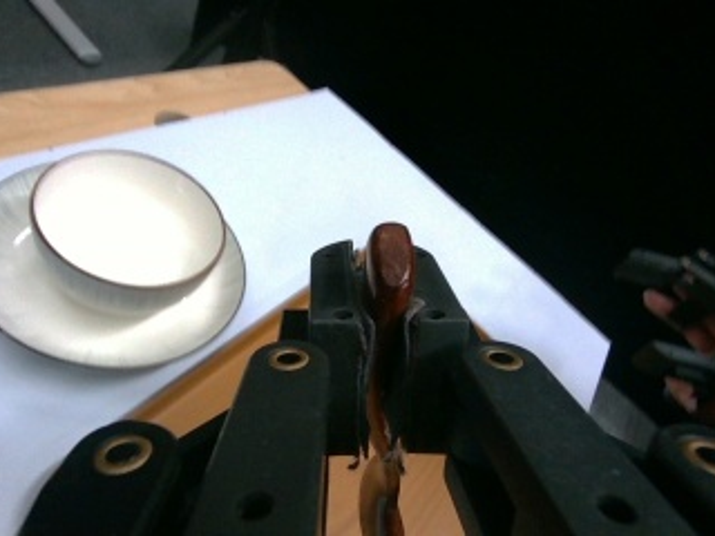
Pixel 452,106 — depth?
Estimated at 1189mm.

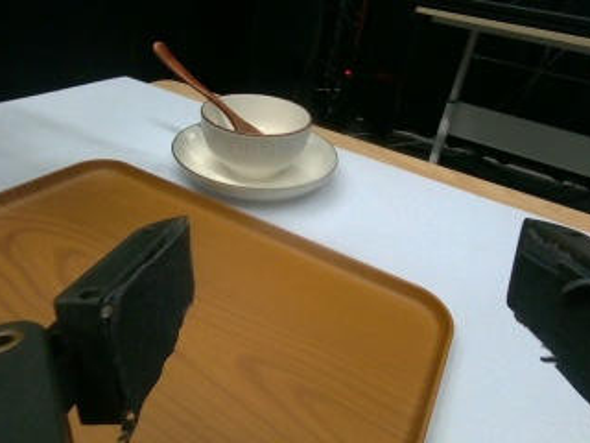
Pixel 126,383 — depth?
Estimated at 72mm.

